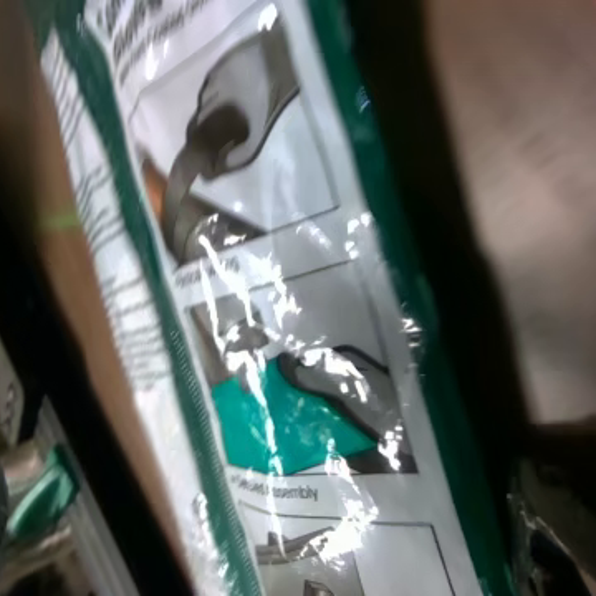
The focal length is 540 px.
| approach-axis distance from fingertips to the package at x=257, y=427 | 2.5 cm |
